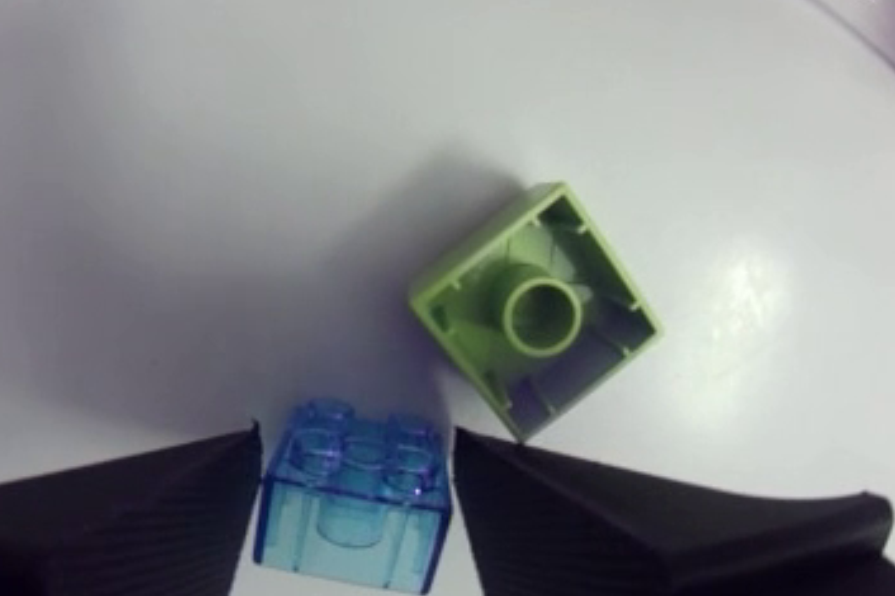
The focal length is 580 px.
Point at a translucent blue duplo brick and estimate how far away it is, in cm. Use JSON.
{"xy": [356, 511], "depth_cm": 10.5}
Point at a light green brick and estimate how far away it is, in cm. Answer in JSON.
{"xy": [536, 310], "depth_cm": 9.6}
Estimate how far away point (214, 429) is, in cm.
12.1
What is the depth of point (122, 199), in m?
0.114
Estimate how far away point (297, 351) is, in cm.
11.7
